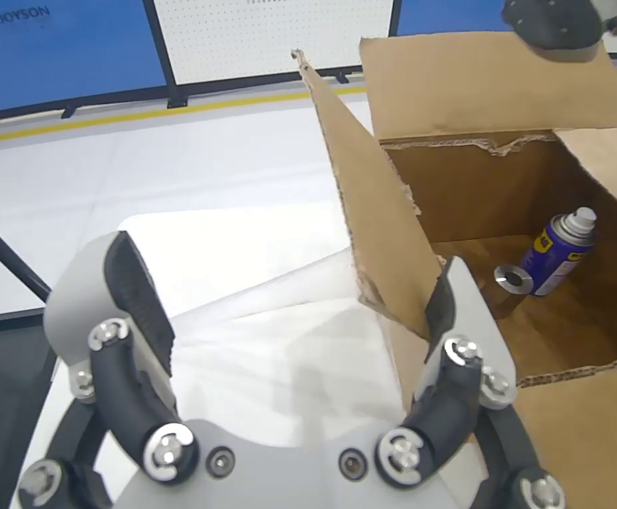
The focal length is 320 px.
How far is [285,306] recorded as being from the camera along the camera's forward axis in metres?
0.378

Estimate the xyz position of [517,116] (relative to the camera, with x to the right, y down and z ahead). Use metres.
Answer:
(0.211, -0.139, 0.322)

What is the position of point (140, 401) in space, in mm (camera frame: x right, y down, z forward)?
(-37, 33, 68)

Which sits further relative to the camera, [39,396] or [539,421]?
[39,396]

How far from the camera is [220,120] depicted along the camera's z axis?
1902mm

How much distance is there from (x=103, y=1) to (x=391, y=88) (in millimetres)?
2126

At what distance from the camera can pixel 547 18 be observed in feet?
0.474

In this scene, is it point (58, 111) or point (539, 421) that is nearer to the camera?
point (539, 421)

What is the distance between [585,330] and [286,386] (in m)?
0.328

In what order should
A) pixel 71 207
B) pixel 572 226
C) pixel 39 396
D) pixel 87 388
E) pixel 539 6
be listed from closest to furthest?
pixel 87 388
pixel 539 6
pixel 572 226
pixel 39 396
pixel 71 207

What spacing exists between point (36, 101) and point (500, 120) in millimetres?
2619

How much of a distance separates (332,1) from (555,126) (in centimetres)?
208.4

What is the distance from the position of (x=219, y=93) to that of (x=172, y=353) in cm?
223.9

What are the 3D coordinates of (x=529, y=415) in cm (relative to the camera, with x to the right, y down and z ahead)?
(10.3, 7.6, 15.2)

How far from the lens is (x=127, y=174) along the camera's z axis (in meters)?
1.535

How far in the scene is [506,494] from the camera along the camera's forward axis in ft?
0.231

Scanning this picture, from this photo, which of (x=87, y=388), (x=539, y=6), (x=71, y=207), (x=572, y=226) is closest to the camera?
(x=87, y=388)

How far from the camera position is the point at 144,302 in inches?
3.81

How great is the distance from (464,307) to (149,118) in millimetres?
2305

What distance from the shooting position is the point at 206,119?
1.911 metres

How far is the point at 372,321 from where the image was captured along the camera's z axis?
0.368 metres

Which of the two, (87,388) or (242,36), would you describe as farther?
(242,36)

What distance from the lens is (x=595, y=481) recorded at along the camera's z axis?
0.429ft
